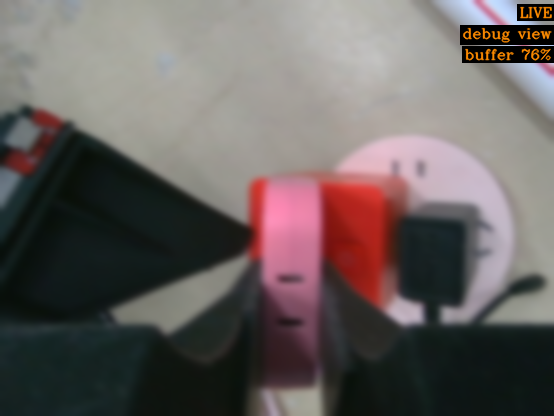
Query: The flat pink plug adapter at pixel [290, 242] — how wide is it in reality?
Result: 1.6 centimeters
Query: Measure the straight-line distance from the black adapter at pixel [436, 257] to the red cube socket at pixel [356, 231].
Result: 3.4 centimeters
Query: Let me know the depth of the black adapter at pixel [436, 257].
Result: 16.2 centimeters
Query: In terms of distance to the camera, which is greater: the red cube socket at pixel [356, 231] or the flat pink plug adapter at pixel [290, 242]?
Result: the red cube socket
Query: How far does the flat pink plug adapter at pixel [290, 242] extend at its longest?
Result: 6.0 centimeters
